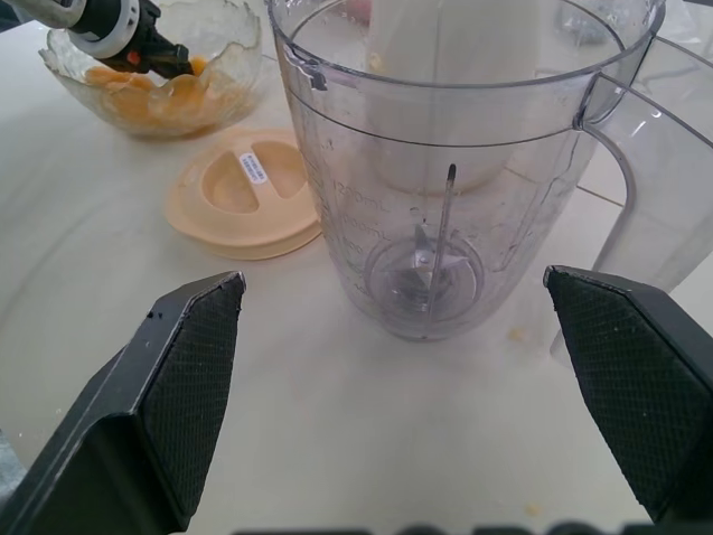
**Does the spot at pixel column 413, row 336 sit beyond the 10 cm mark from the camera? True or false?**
true

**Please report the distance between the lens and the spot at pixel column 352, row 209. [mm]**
167 mm

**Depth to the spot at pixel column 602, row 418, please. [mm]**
82 mm

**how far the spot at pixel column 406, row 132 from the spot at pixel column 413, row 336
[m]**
0.152 m

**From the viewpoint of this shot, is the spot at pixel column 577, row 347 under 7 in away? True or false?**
true

